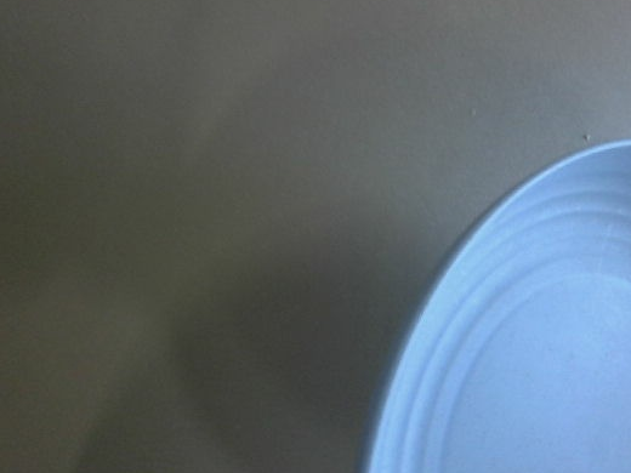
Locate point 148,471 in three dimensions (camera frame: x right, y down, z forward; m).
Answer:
(-0.061, 0.086, 0.207)

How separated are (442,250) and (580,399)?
7.8 centimetres

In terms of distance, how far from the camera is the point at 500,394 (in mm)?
190

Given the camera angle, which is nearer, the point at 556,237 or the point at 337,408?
the point at 556,237

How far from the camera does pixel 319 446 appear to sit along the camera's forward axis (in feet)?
0.755

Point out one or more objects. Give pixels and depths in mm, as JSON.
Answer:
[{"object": "light blue plate", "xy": [566, 393], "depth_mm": 199}]

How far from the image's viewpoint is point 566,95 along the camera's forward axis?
0.261 m

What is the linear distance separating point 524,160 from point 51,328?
20.6 cm

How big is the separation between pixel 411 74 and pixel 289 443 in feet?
0.518

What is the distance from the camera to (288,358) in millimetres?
223

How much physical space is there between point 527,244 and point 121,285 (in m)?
0.140

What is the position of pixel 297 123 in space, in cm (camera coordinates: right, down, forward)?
(-0.7, -4.4, 21.8)

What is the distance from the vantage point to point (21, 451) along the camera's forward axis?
192 millimetres

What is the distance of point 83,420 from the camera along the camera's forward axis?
198mm

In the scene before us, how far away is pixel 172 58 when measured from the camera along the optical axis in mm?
200

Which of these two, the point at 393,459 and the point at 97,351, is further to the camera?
the point at 97,351

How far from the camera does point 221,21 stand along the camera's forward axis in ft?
0.673

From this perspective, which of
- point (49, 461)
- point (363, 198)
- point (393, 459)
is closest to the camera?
point (393, 459)
